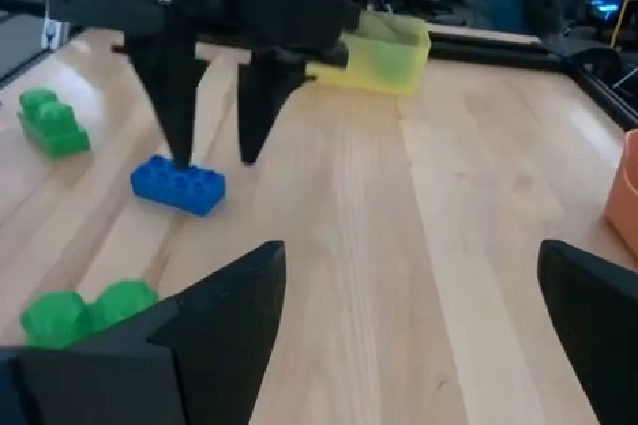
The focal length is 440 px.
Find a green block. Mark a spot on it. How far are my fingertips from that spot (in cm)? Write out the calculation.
Where the fingertips would meet: pixel (411, 258), depth ≈ 10.9 cm
Green block: pixel (47, 117), depth ≈ 35.5 cm
Ahead = object depth - fingertip depth = 35.5 - 10.9 = 24.6 cm
Right of the fingertips ≈ -27.1 cm
Down from the fingertips ≈ -7.1 cm
Distance = sqrt(ahead^2 + right^2 + down^2) = sqrt(24.6^2 + (-27.1)^2 + (-7.1)^2) = 37.3 cm
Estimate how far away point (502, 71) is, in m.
0.68
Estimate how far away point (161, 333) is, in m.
0.06
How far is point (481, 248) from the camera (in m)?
0.35
